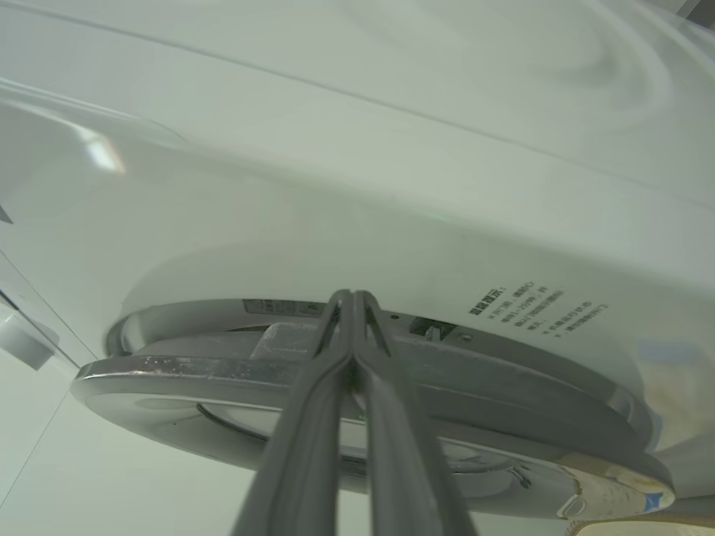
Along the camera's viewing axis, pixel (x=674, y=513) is 0.35 m out.
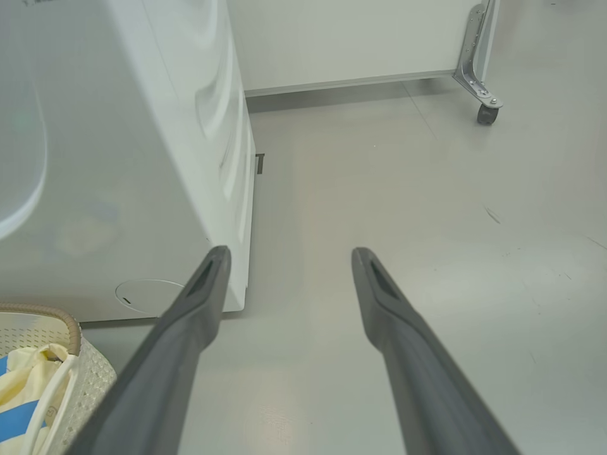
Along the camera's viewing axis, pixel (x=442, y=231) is 0.57 m out.
